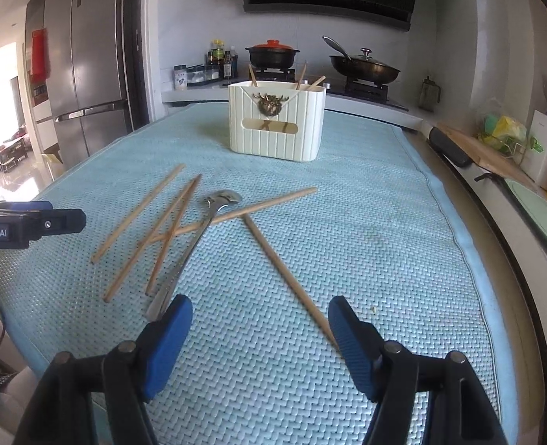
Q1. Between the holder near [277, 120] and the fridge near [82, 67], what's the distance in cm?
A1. 123.6

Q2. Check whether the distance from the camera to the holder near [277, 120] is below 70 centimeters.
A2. yes

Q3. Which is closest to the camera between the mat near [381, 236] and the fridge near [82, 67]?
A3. mat

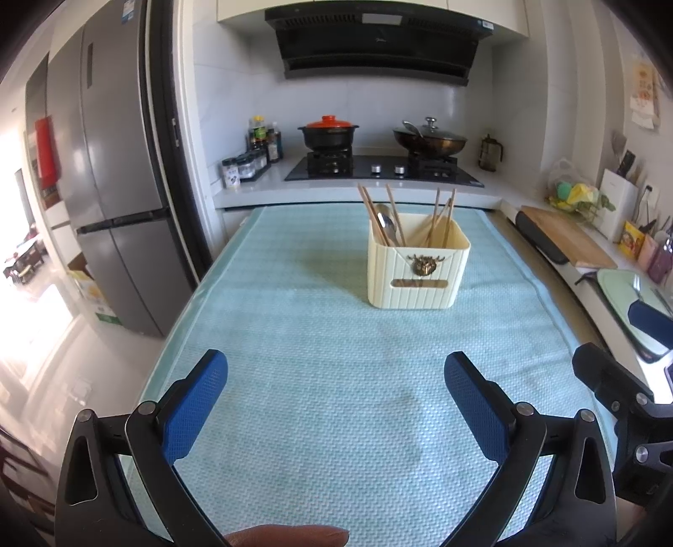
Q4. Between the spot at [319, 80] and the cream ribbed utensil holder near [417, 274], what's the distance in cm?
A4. 118.0

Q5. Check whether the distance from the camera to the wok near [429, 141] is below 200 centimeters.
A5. yes

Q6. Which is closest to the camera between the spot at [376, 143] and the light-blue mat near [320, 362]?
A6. light-blue mat near [320, 362]

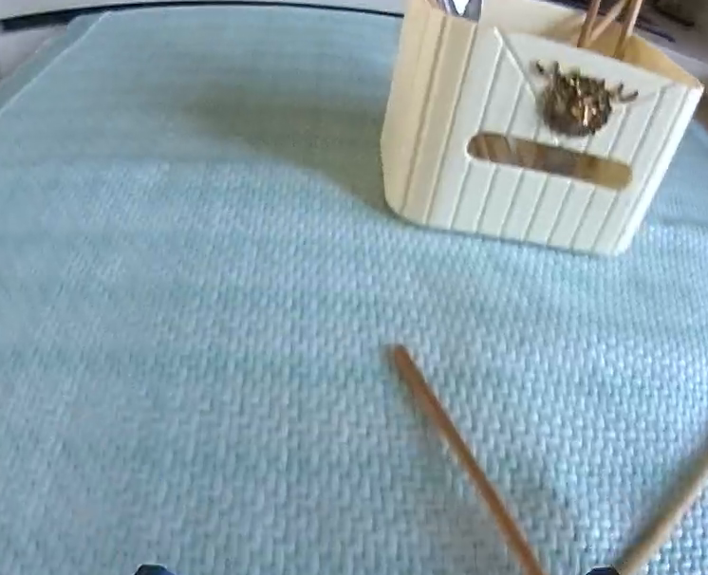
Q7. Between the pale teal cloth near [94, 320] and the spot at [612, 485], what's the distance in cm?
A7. 24.5

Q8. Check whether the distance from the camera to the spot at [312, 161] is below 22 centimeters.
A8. no

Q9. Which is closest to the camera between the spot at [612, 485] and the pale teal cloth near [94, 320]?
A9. spot at [612, 485]

